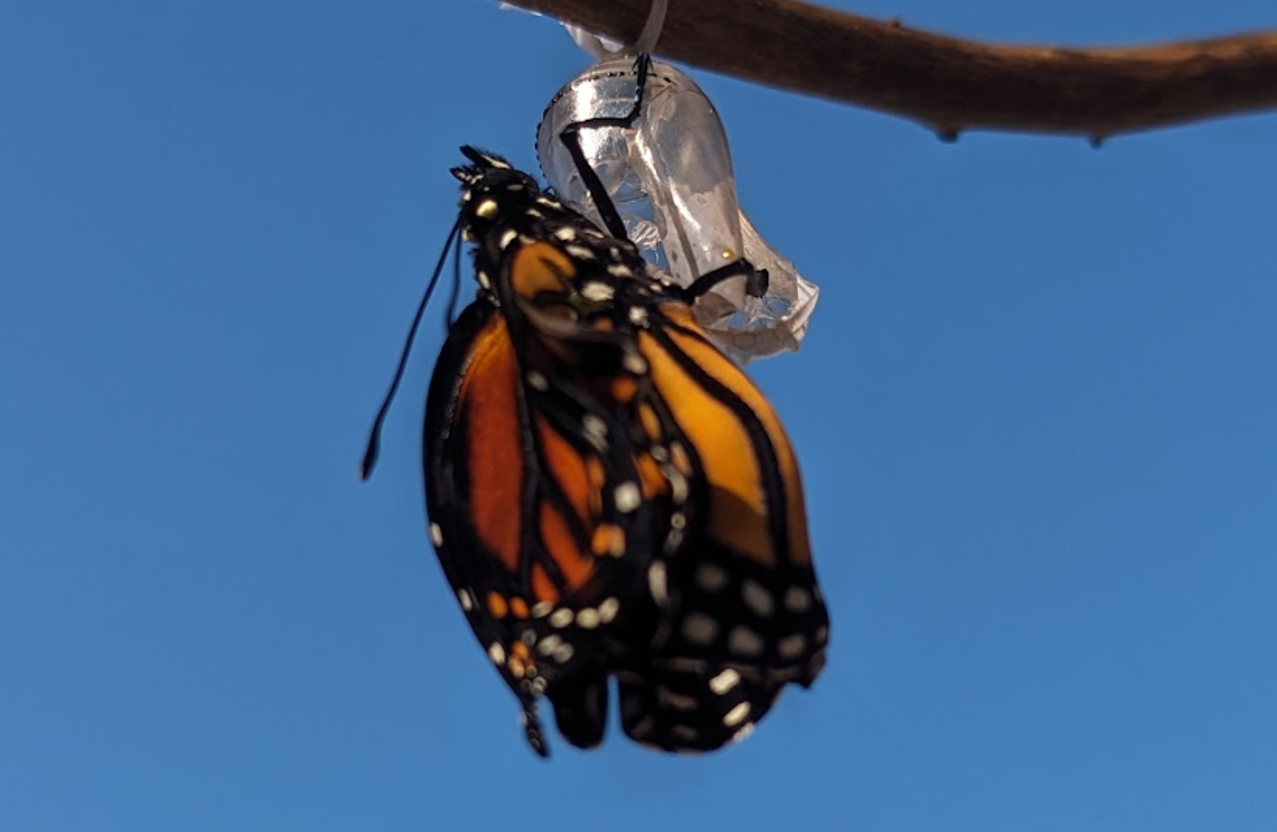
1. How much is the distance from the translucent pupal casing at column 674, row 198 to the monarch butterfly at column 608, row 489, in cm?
About 4.2cm, straight-line.
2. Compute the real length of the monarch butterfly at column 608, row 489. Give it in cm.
It's about 3.6cm long.
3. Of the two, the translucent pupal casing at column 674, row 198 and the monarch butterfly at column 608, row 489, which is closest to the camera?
That would be the monarch butterfly.
